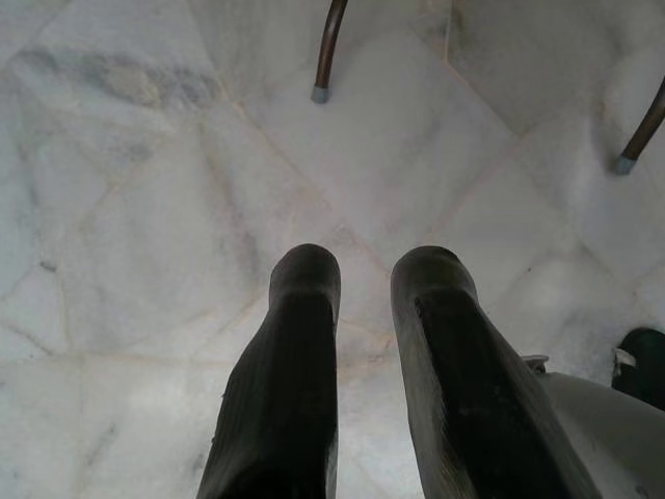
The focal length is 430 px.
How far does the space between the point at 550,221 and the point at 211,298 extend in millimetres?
523

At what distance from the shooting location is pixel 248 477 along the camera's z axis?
0.235 feet

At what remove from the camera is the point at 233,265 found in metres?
0.660

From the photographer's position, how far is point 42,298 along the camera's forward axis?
0.702 meters

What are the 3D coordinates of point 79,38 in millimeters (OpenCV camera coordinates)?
(-434, -358, 709)

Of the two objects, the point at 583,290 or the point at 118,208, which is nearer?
the point at 583,290

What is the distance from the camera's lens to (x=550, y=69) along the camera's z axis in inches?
24.03

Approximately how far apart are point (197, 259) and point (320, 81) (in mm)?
332

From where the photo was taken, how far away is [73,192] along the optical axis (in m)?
0.700

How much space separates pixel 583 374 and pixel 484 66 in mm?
471

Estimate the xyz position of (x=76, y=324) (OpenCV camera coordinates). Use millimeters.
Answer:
(-428, 125, 692)

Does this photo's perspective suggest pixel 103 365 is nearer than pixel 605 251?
No

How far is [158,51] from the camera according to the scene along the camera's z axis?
2.259 feet

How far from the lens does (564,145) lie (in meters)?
0.604

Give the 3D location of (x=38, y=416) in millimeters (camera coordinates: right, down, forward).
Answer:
(-492, 277, 695)

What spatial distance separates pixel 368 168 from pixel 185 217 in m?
0.301

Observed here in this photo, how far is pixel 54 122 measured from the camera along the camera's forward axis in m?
0.709

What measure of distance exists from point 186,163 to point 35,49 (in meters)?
0.348

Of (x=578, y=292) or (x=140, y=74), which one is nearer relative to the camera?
(x=578, y=292)

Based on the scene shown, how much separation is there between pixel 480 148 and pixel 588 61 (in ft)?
0.650

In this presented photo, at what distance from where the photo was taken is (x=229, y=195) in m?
0.664
